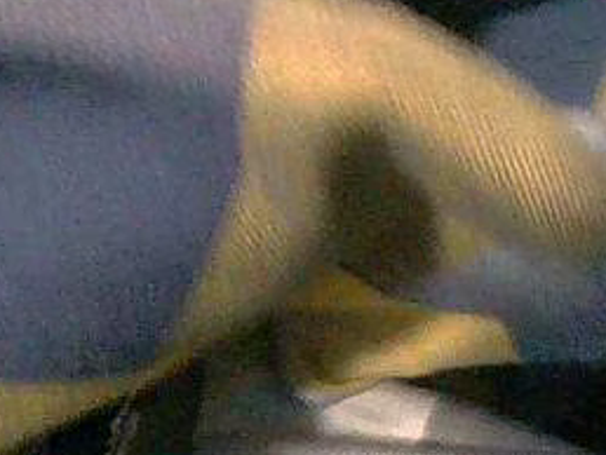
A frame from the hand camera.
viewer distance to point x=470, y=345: 0.094 metres
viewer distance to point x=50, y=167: 0.066 metres
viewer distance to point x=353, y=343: 0.099 metres
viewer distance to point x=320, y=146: 0.066 metres
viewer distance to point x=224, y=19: 0.065 metres
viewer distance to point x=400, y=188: 0.071 metres
